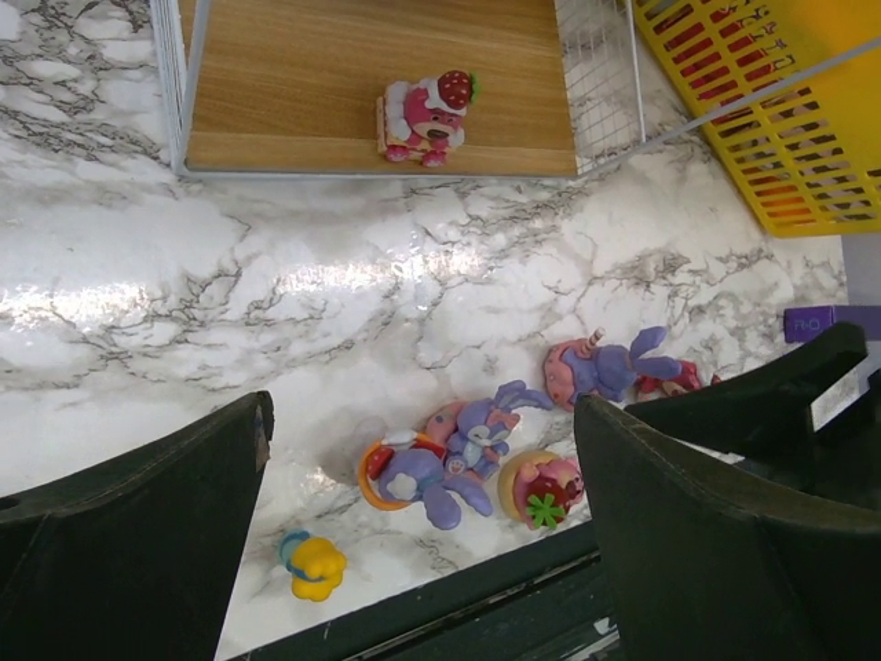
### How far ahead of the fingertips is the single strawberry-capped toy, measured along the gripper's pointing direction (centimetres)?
22.2 centimetres

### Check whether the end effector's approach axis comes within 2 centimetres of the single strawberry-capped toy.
no

